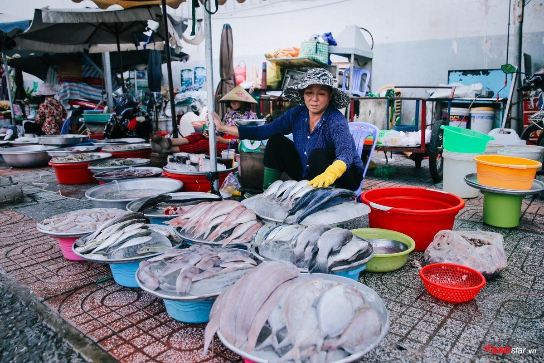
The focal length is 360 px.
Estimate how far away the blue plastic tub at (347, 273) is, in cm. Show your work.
Edges: (333, 274), (366, 265)
Real size ≈ 22.0 cm
Apparent size = √((366 - 333)² + (274 - 265)²) = 34 px
Distance from the camera = focal length × real size / apparent size = 360 × 22.0 / 34 = 232.9 cm
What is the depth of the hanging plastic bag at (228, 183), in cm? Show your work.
Edges: (237, 172), (222, 198)
Real size ≈ 39.7 cm
Apparent size = √((237 - 222)² + (198 - 172)²) = 30 px
Distance from the camera = focal length × real size / apparent size = 360 × 39.7 / 30 = 476.4 cm
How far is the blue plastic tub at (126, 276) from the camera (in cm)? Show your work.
Edges: (109, 265), (139, 265)
Real size ≈ 21.5 cm
Apparent size = 139 - 109 = 30 px
Distance from the camera = focal length × real size / apparent size = 360 × 21.5 / 30 = 258.0 cm
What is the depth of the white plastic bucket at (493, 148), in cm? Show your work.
Edges: (484, 153), (503, 145)
Real size ≈ 30.7 cm
Apparent size = √((503 - 484)² + (153 - 145)²) = 21 px
Distance from the camera = focal length × real size / apparent size = 360 × 30.7 / 21 = 526.3 cm
